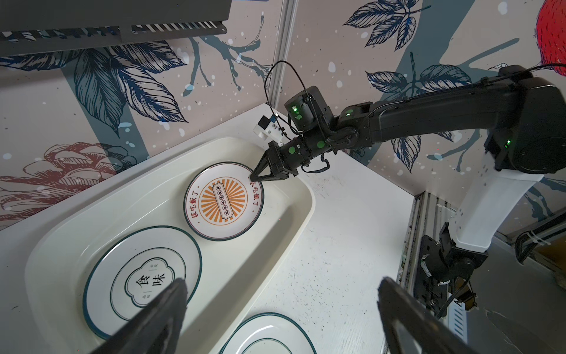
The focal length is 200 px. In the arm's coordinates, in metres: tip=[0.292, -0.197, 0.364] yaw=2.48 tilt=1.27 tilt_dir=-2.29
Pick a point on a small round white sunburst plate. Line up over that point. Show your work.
Small round white sunburst plate: at (223, 197)
Spot straight below the gripper: below the picture
Gap right in the picture ~ -0.088 m
Gap up in the picture ~ 0.298 m
Picture right, in the arm's axes = (cos(yaw), sin(yaw)) = (cos(2.48), sin(2.48)) = (-0.789, 0.614)
Picture up, in the arm's axes = (-sin(yaw), cos(yaw)) = (-0.614, -0.789)
Move = gap right * picture right + gap up * picture up = -0.088 * (-0.789, 0.614) + 0.298 * (-0.614, -0.789) = (-0.114, -0.289) m
Goal = tip + move = (0.292, -0.197) + (-0.114, -0.289) = (0.178, -0.486) m
Length of the move = sqrt((-0.114)**2 + (-0.289)**2) = 0.311 m
Lined up already (within 0.02 m)? 0.311 >= 0.02, so no
